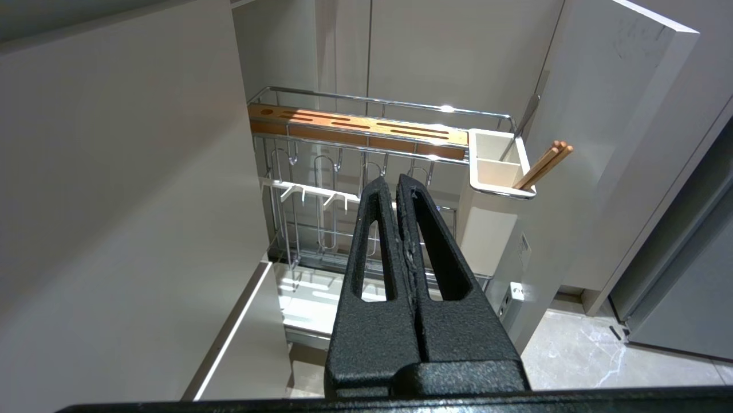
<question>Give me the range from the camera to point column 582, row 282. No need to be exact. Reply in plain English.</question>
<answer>From where the picture was taken, point column 582, row 282 is about 101 cm away.</answer>
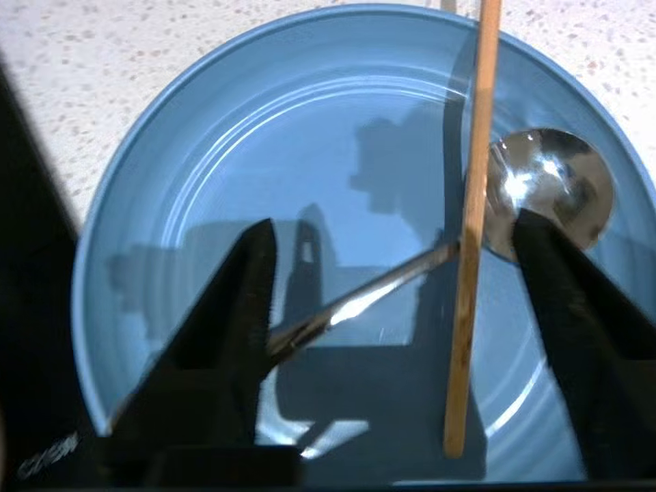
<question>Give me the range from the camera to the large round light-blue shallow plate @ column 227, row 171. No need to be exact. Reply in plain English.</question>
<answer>From where the picture was taken, the large round light-blue shallow plate @ column 227, row 171 is about 17 cm away.</answer>
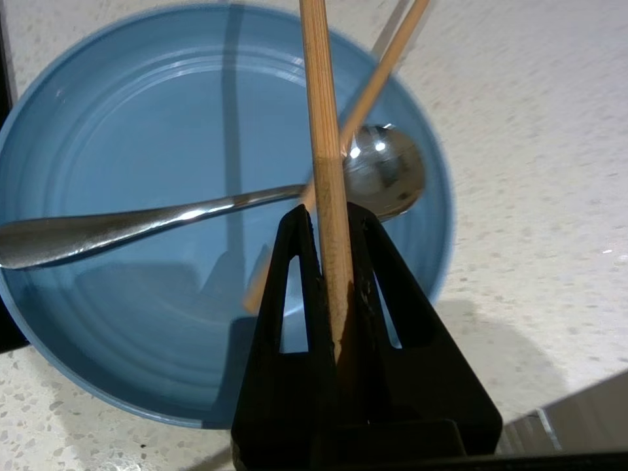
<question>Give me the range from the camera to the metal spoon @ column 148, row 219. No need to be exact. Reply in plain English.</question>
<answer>From where the picture was taken, the metal spoon @ column 148, row 219 is about 19 cm away.</answer>
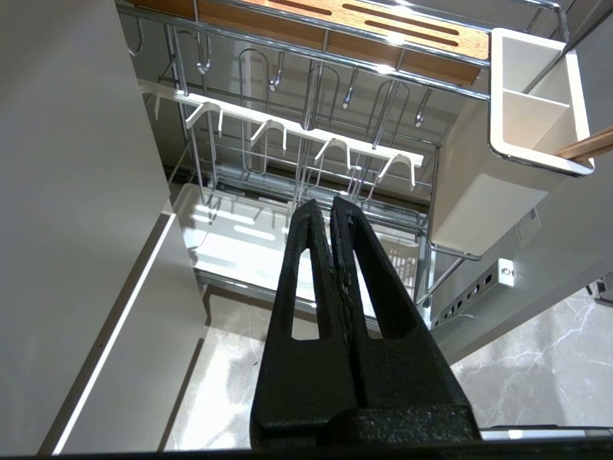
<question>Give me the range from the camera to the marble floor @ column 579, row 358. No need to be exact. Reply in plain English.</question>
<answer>From where the picture was taken, the marble floor @ column 579, row 358 is about 89 cm away.</answer>
